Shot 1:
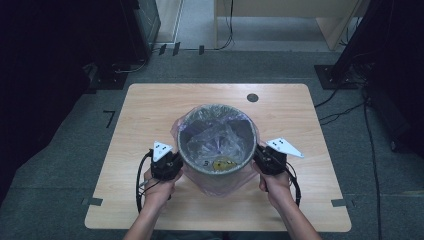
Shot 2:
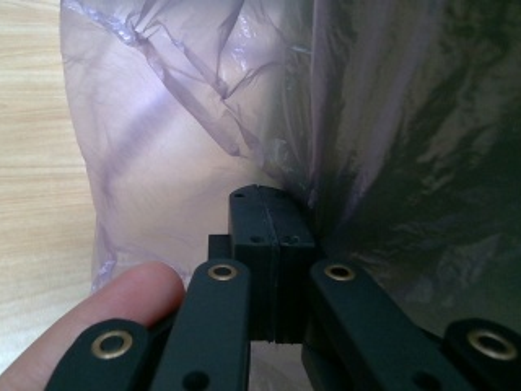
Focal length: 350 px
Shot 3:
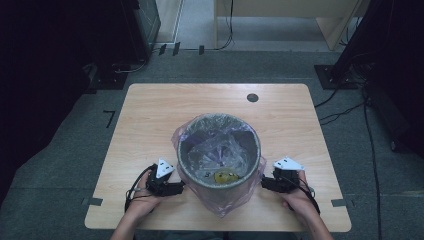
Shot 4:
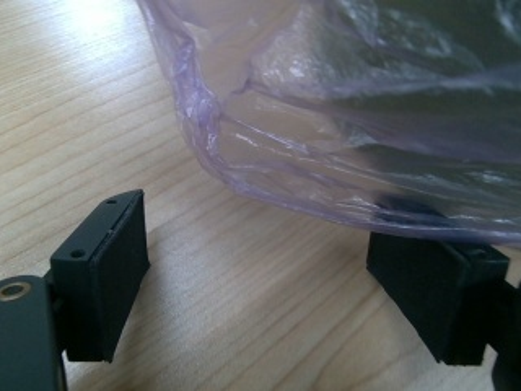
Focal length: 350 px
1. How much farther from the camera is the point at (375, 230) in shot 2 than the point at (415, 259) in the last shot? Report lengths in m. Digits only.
0.022
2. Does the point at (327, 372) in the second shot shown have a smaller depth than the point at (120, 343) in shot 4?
yes
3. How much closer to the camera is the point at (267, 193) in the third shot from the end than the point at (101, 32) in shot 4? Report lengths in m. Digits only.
0.020
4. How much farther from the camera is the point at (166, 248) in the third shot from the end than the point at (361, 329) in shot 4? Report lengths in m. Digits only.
0.098
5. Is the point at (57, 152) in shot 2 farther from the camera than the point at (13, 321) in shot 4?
yes
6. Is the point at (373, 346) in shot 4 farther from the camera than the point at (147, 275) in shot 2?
yes
